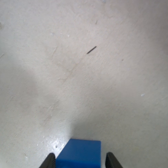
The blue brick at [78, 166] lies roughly 0.016 meters from the fingertips.
